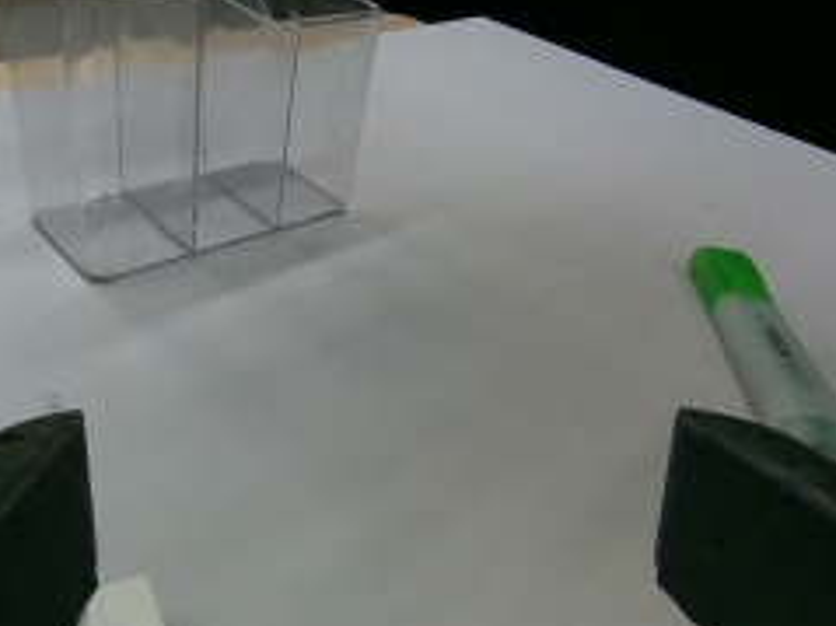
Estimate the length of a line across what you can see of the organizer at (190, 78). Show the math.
True size ~ 13.2 cm
Opposite edges: (19, 129), (358, 129)
Size in the image = 358 - 19 = 339 px
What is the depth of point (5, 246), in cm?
29.1
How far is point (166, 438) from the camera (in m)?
0.225
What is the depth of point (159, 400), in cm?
23.7
